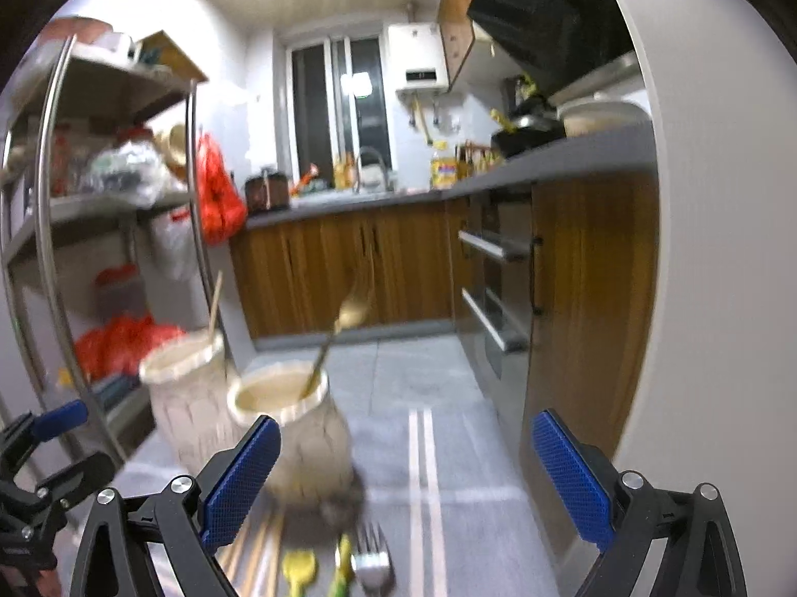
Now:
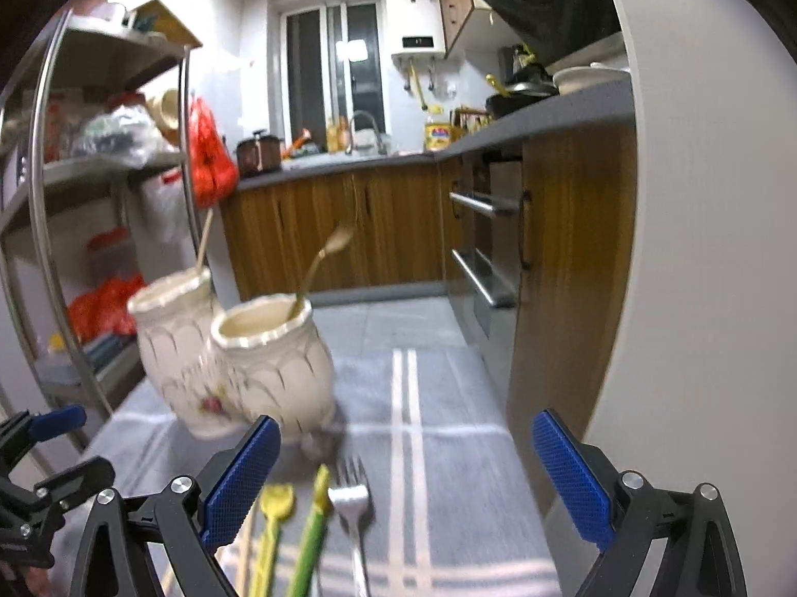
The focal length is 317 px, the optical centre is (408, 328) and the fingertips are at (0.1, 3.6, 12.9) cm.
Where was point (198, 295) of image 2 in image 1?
[212, 366]
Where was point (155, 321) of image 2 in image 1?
[169, 387]
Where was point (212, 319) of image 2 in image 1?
[227, 389]
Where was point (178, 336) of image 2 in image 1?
[193, 408]
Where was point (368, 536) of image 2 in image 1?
out of view
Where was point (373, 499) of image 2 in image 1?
[394, 566]
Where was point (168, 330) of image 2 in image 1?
[182, 398]
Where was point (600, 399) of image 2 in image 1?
[623, 442]
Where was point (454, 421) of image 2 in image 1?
[471, 485]
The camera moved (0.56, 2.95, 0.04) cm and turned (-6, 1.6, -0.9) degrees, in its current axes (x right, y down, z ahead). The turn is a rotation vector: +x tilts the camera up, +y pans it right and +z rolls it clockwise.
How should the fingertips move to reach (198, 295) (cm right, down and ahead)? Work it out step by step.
Match in image 1: (212, 366)
Lens distortion: too large to triangulate
Depth by eye: about 20.0 cm
Right of the camera: about -15.8 cm
Down from the camera: about -2.5 cm
From the fingertips = (right, down, depth) - fingertips = (-15.8, -2.5, 20.0) - (0.1, 3.6, 12.9) = (-15.9, -6.1, 7.1) cm
If I closed now, would that point be between the fingertips? no
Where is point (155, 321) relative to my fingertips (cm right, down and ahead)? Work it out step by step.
Match in image 1: (169, 387)
Lens distortion: too large to triangulate
Depth by eye: about 17.7 cm
Right of the camera: about -18.6 cm
Down from the camera: about -0.5 cm
From the fingertips = (right, down, depth) - fingertips = (-18.6, -0.5, 17.7) - (0.1, 3.6, 12.9) = (-18.7, -4.1, 4.8) cm
If I closed now, would that point be between the fingertips? no
